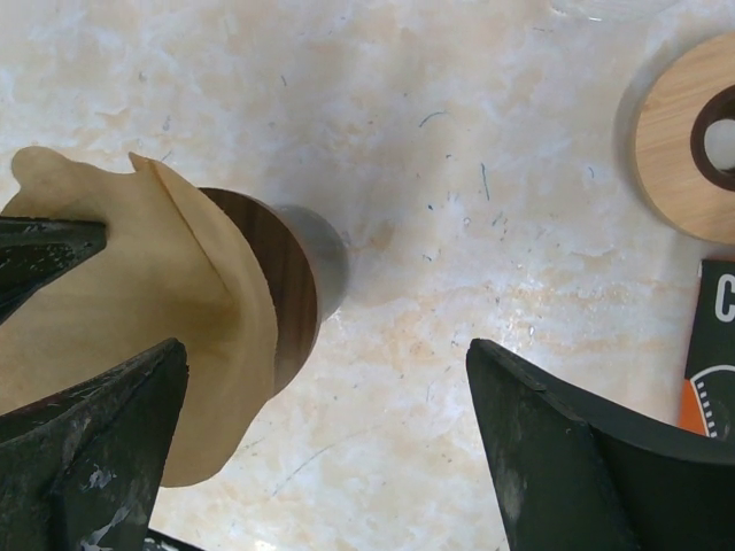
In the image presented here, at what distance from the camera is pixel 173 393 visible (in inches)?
5.22

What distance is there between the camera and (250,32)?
0.338 metres

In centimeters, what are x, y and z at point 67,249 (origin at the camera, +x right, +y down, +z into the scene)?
(-9.6, -0.8, 15.3)

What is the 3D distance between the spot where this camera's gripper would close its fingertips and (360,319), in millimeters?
202

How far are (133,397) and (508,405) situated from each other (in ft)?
0.278

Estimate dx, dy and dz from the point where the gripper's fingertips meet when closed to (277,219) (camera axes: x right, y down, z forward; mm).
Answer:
(-26, -44, 54)

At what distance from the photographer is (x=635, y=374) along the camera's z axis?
0.334 metres

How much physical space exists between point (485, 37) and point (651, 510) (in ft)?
1.041

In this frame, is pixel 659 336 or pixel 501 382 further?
pixel 659 336

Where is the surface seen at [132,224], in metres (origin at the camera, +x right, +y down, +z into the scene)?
(-0.078, -0.017, 0.161)

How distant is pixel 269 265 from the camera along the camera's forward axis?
0.673 ft

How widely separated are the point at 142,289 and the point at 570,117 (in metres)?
0.277

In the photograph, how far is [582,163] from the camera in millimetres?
324

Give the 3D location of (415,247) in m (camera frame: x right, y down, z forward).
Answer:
(0.032, -0.019, 0.341)

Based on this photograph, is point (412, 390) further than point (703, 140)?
Yes

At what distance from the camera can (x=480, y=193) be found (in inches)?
13.09

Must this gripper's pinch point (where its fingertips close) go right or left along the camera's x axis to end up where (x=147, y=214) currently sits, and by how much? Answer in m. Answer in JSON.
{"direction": "left", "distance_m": 0.060}

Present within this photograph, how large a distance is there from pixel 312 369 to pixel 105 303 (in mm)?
200

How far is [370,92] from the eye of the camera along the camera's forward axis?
0.333 metres

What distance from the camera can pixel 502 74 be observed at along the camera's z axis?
1.061 feet

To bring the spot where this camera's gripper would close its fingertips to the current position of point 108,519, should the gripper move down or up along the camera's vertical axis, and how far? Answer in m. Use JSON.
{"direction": "down", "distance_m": 0.026}

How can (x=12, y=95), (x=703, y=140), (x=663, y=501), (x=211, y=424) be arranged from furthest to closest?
(x=12, y=95) > (x=703, y=140) > (x=211, y=424) > (x=663, y=501)

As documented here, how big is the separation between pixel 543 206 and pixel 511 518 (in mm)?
249

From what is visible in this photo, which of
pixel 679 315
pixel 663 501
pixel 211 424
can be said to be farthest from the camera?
pixel 679 315

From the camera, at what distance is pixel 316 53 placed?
334 mm

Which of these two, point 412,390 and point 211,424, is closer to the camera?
point 211,424

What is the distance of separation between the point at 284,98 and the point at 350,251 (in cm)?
11.5
